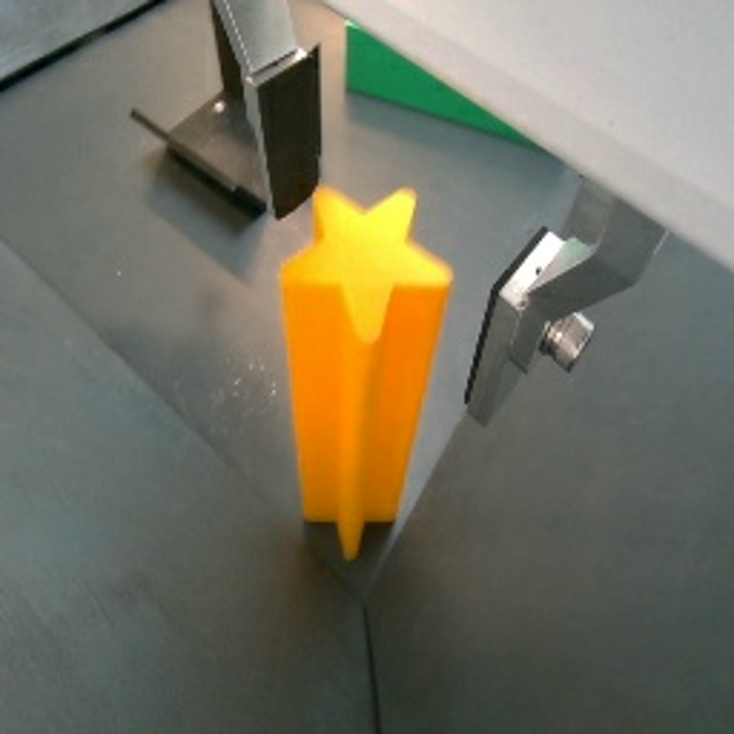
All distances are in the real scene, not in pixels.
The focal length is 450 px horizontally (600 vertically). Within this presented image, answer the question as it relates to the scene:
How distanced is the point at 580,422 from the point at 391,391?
102 mm

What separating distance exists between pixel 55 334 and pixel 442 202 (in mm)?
298

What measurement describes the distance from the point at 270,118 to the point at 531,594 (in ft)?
0.52

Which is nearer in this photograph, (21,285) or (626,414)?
(626,414)

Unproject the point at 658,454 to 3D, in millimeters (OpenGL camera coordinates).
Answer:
(118, -26, -174)

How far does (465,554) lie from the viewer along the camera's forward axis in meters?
0.21

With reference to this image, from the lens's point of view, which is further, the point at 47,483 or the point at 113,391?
the point at 113,391

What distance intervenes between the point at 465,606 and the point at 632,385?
0.11 meters

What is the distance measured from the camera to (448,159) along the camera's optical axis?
1.361ft

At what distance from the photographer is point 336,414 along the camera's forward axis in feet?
0.59

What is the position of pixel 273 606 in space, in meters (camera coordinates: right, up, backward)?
(-0.038, -0.080, -0.199)

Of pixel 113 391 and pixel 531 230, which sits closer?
pixel 113 391

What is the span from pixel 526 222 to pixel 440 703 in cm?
30.5

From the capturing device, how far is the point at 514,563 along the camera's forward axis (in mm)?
185

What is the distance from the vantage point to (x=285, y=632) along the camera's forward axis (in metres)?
0.19

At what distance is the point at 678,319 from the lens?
0.21 m

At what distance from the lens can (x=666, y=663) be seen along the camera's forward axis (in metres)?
0.13

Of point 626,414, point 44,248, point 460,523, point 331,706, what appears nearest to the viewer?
point 331,706

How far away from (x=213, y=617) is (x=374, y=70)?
40.0cm

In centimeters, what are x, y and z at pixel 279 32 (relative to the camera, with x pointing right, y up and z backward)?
(-2.3, 7.3, -12.9)

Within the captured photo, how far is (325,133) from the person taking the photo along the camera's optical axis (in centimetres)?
42.5

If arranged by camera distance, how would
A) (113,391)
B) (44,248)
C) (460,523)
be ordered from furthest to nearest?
(44,248)
(113,391)
(460,523)

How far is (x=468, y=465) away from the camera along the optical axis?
24.7cm
